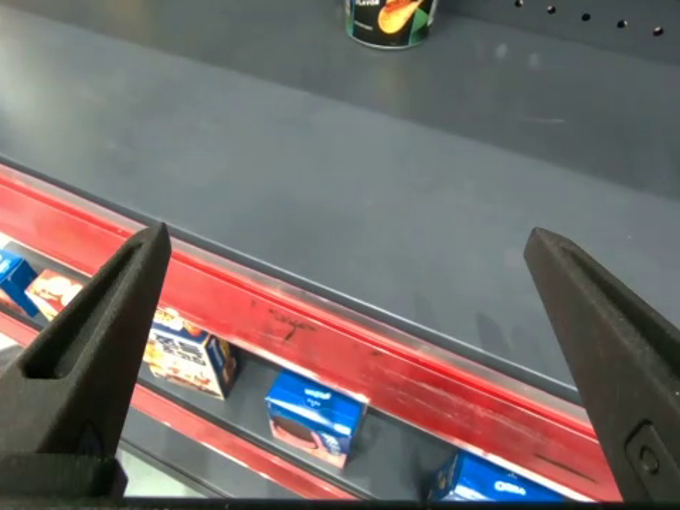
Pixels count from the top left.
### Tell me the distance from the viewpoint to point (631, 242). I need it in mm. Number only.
229

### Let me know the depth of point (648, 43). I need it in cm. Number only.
34.5

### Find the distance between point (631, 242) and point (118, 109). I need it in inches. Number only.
11.4

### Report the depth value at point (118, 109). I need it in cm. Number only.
27.2

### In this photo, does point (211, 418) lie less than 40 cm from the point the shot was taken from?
no

